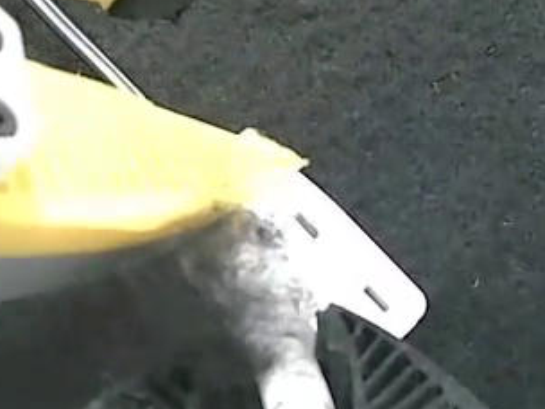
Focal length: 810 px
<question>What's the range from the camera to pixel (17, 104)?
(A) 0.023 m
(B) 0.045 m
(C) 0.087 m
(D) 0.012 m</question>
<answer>C</answer>
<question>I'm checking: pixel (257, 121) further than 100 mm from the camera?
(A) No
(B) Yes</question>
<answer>B</answer>
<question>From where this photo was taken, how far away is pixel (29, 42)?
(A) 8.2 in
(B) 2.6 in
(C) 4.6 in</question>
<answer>A</answer>
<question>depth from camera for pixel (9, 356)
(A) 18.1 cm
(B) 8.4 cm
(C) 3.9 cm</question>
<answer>A</answer>
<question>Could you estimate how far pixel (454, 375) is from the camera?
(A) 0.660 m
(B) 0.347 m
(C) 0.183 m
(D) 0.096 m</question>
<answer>C</answer>
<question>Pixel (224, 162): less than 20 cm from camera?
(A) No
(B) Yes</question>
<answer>B</answer>
